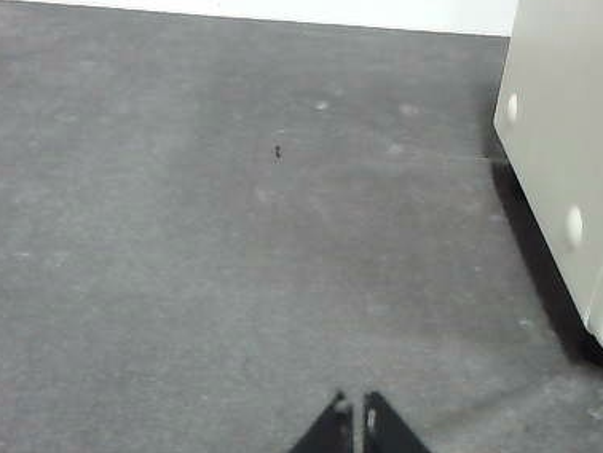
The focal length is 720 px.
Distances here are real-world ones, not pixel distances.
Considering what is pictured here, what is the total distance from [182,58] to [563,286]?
367 mm

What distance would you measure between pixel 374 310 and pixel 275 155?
15.9cm

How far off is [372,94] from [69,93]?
215 millimetres

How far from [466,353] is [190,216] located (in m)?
0.166

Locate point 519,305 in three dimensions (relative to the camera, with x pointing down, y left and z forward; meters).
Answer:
(0.037, -0.102, 0.334)

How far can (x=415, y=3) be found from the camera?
2.206 feet

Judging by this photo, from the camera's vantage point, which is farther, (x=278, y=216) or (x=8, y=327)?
(x=278, y=216)

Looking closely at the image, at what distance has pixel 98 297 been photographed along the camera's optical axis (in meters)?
0.329

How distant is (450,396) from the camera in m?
0.283

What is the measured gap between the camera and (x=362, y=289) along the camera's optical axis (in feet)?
1.120

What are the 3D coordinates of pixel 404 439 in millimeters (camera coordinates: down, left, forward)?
(30, -14, 100)

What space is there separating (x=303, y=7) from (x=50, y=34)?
22.1 cm

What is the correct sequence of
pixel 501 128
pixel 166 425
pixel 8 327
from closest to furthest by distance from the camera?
pixel 166 425, pixel 8 327, pixel 501 128

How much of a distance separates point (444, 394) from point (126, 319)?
5.43 inches

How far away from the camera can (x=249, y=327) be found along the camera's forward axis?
31.5 centimetres

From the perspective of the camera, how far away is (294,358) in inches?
11.82

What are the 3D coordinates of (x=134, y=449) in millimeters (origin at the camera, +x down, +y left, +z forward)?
(78, 58, 259)

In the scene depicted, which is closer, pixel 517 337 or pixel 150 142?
pixel 517 337

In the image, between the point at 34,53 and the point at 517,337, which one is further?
the point at 34,53

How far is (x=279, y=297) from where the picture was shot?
0.333 metres

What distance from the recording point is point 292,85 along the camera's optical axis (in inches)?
21.82

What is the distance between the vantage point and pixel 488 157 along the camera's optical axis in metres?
0.465

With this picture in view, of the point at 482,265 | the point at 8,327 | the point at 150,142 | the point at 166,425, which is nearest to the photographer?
the point at 166,425
